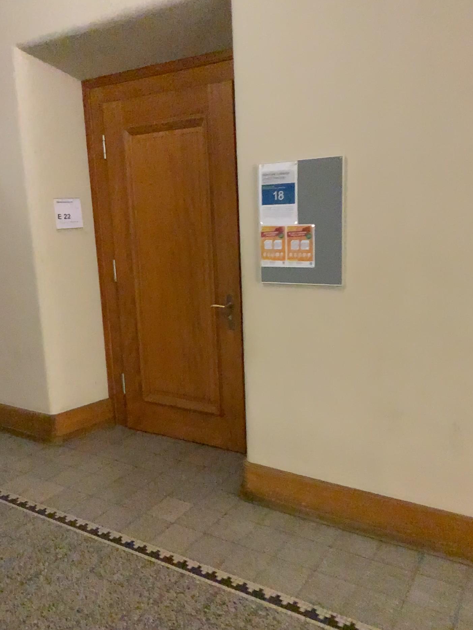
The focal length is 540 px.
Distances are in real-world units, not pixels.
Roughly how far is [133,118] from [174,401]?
1.97m

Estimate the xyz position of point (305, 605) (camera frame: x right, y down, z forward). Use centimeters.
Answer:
(28, 118, 218)

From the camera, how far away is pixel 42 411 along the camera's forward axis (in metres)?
3.88

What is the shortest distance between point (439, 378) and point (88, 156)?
2847 millimetres

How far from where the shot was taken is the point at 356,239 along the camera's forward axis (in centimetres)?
247

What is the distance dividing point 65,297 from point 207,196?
1.30 metres

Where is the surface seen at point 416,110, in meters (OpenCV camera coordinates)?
(0.75, -0.85, 2.22)

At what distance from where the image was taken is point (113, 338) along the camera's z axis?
403 centimetres

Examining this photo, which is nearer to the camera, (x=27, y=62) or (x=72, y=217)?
(x=27, y=62)

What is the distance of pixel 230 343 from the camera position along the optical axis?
3524 mm

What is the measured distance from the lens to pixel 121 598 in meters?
2.27

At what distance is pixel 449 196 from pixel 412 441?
1122 mm

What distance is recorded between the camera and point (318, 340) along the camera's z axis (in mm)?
2660

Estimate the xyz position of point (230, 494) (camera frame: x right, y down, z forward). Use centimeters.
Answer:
(-4, 103, 308)

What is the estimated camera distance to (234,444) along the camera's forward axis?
3.63m

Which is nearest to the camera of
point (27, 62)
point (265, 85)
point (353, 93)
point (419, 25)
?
point (419, 25)

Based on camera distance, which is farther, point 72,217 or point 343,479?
point 72,217

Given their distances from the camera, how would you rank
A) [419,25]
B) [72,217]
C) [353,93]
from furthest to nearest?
[72,217], [353,93], [419,25]

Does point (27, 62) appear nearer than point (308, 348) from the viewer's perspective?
No

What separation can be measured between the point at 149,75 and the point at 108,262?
1.31 metres

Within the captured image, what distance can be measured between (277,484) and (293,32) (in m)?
2.26

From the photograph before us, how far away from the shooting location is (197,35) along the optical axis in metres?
3.06

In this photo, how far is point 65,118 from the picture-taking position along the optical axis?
369cm
